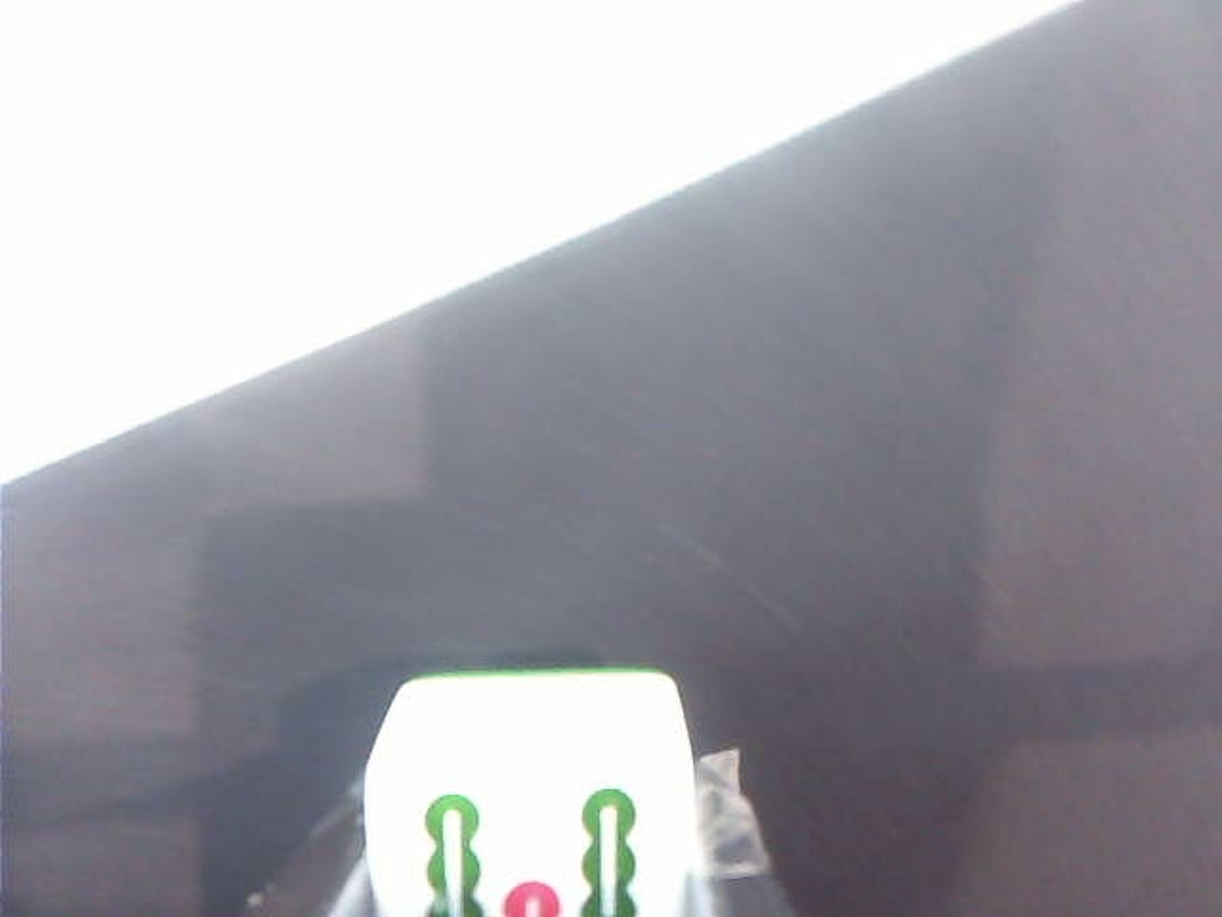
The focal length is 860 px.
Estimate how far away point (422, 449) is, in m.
0.12
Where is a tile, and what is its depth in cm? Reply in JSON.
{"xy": [533, 795], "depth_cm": 8.7}
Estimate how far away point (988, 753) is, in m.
0.13
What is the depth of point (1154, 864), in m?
0.13
